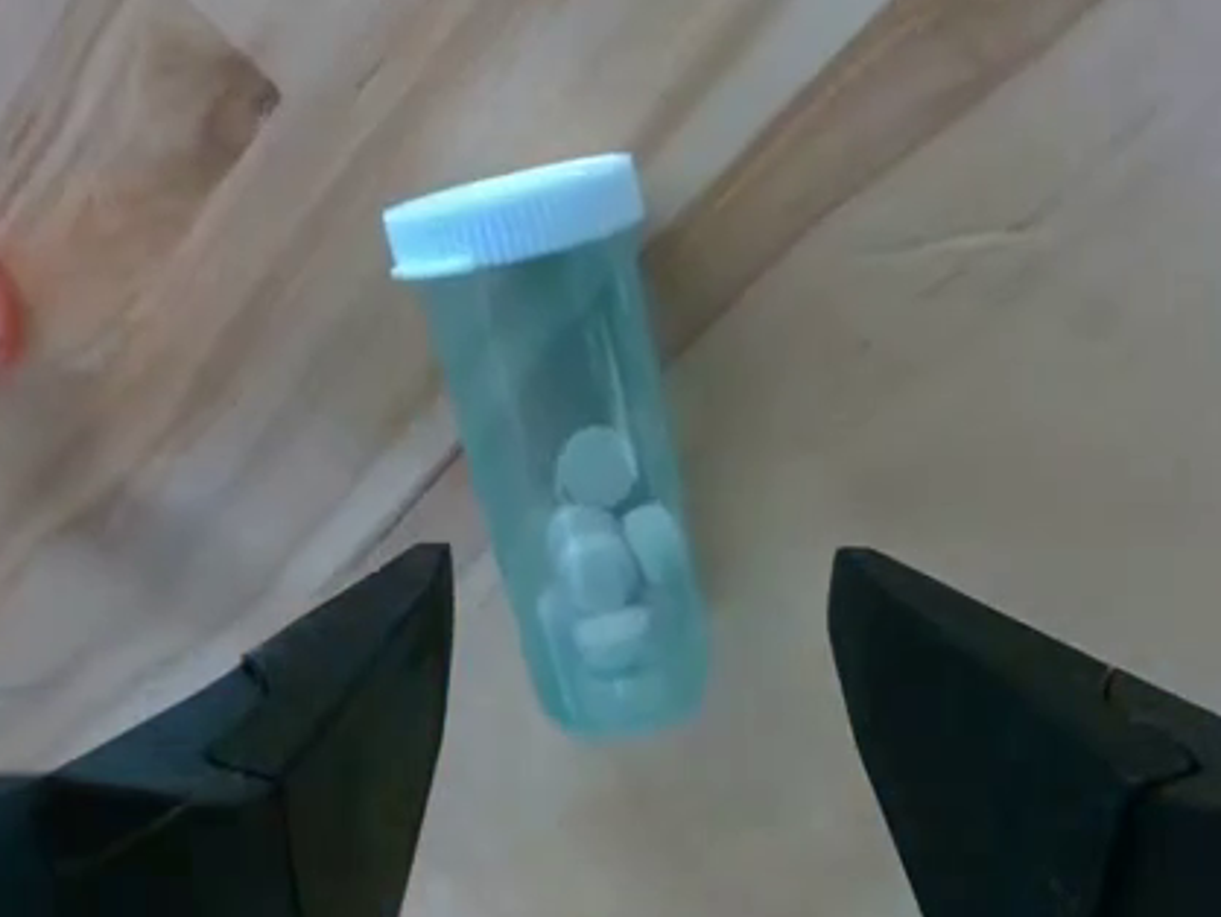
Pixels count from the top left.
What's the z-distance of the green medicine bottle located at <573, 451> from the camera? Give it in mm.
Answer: Approx. 111mm.
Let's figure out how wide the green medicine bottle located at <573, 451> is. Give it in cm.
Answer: Approx. 2.5cm.
